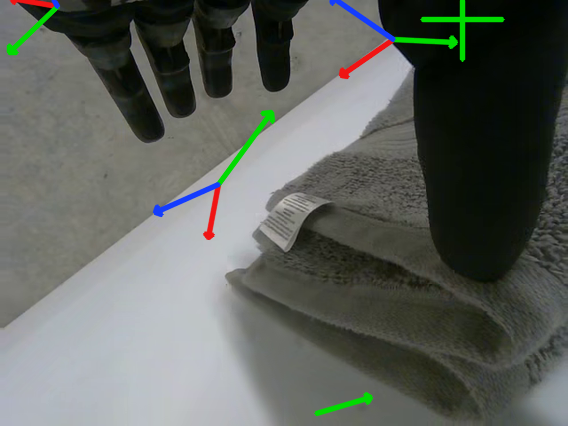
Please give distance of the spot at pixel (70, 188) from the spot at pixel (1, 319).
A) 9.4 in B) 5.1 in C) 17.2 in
A
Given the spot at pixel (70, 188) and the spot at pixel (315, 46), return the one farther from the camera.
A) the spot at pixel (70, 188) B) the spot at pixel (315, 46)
B
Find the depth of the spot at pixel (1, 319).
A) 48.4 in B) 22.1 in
B
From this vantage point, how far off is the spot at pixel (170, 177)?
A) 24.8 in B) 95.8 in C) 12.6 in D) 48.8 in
A
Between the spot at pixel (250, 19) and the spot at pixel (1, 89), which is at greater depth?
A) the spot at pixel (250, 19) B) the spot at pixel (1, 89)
A
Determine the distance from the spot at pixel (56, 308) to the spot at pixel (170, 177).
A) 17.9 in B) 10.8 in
B
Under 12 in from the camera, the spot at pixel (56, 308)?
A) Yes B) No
B
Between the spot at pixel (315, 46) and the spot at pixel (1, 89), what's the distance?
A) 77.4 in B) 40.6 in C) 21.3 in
C
